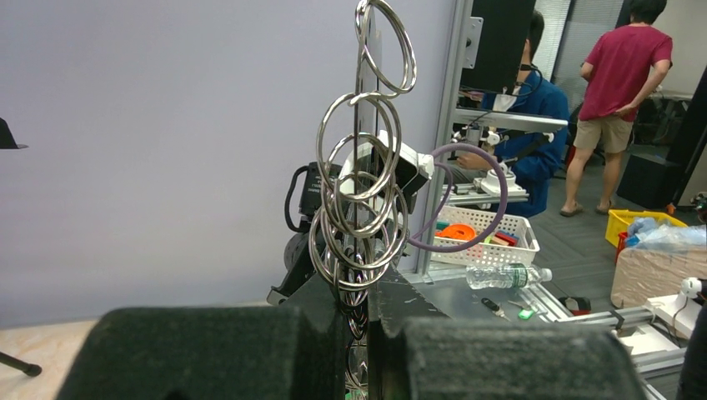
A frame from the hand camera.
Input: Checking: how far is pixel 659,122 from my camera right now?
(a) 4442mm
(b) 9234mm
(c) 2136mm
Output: (a) 4442mm
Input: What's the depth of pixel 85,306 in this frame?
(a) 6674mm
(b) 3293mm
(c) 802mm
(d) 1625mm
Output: (c) 802mm
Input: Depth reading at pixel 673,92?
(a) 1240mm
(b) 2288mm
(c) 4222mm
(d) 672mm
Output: (c) 4222mm
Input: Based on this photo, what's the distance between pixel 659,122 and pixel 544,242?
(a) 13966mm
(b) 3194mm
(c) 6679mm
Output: (b) 3194mm
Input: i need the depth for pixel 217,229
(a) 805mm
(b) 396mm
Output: (a) 805mm
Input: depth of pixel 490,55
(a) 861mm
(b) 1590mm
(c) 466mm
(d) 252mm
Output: (a) 861mm
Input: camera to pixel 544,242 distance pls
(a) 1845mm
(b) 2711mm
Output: (b) 2711mm
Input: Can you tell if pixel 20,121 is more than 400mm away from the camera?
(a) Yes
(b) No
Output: (a) Yes
